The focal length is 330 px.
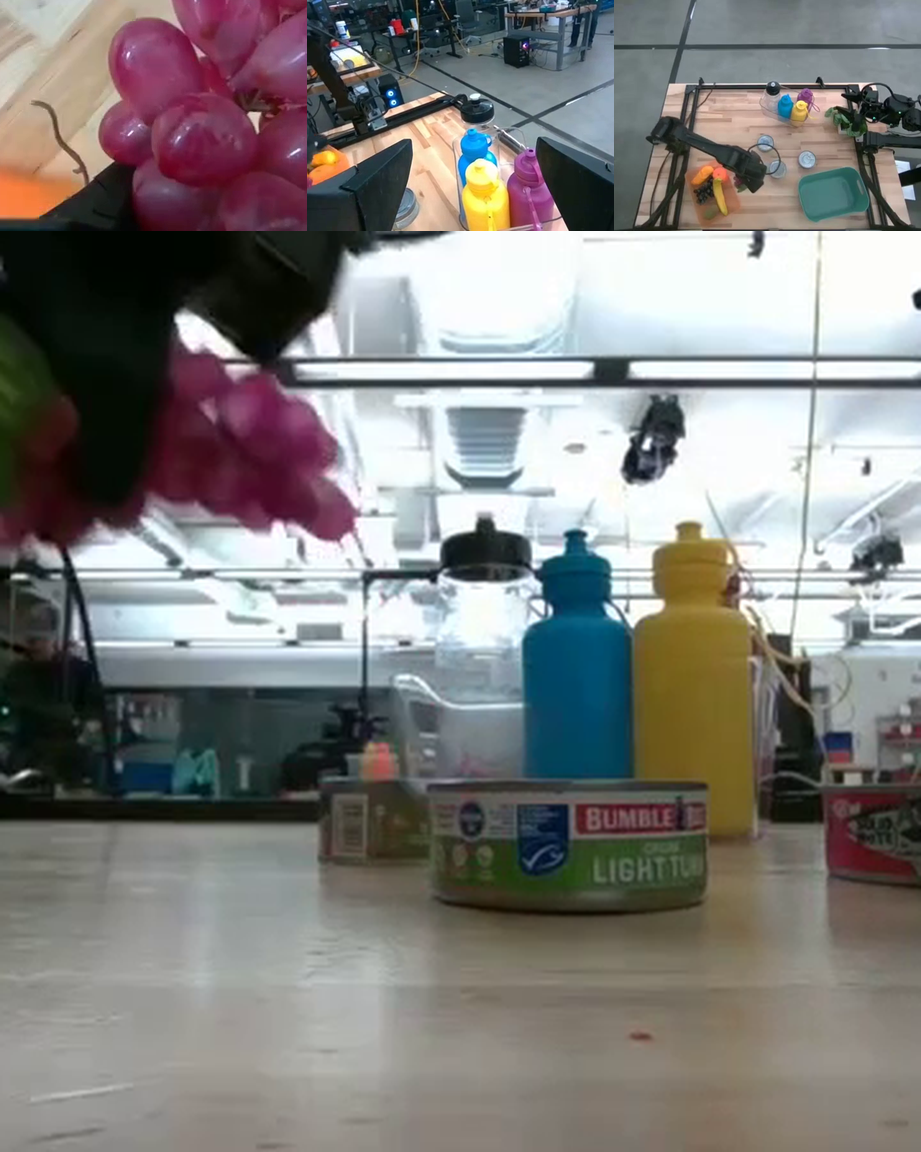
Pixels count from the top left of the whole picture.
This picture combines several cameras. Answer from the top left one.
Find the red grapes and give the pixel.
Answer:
(249, 109)

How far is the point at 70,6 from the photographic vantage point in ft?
0.588

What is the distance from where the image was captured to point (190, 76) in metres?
0.070

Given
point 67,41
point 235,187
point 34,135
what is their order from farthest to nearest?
point 34,135, point 67,41, point 235,187

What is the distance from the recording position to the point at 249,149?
0.220 ft

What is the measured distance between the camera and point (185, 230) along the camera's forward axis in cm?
7.1

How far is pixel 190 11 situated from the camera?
0.235ft

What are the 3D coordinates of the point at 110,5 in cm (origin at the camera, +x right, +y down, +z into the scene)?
(-2.4, -6.2, 18.0)

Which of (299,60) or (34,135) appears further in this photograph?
(34,135)

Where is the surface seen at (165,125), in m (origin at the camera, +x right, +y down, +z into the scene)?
(0.003, 0.002, 0.066)

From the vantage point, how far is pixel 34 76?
193 mm

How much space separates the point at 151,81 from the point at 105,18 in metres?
0.125

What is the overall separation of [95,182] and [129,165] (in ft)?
0.036

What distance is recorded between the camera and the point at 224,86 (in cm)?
7.6

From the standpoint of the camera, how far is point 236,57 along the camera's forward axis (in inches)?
2.88

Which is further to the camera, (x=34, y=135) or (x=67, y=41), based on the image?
(x=34, y=135)

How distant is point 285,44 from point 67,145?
169 mm

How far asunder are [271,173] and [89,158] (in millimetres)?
160
